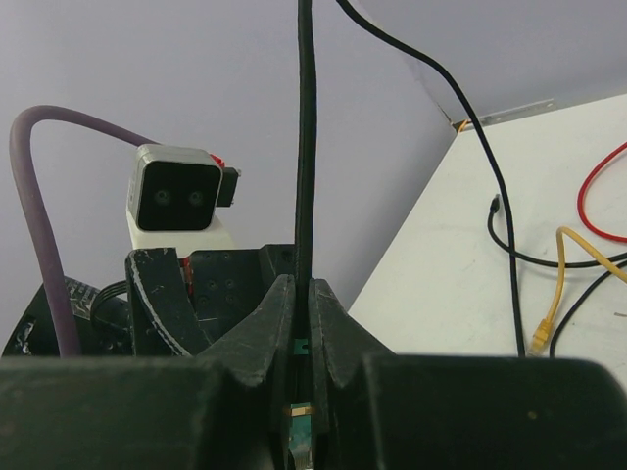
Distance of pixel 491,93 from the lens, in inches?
It's about 31.2 in away.

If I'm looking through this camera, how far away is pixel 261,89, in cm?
Estimated at 69.5 cm.

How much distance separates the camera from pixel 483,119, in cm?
I'd say 84.2 cm.

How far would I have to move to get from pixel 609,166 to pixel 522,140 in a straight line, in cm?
18.0 cm

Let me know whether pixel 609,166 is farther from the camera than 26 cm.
Yep

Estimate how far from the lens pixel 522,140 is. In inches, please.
27.5 in, roughly.

